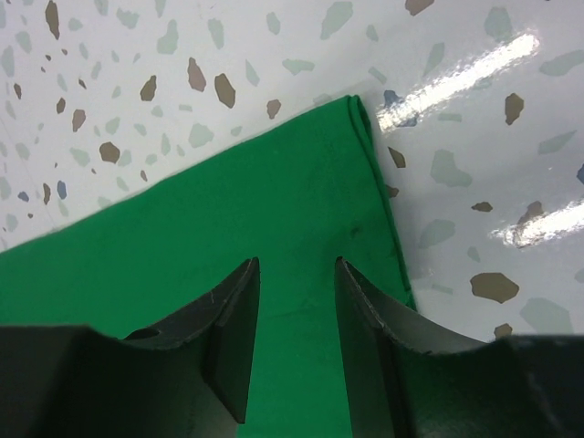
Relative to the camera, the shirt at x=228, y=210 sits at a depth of 22.9 centimeters.
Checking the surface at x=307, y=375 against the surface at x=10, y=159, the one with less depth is the surface at x=307, y=375.
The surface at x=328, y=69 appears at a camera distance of 18.6 centimeters.
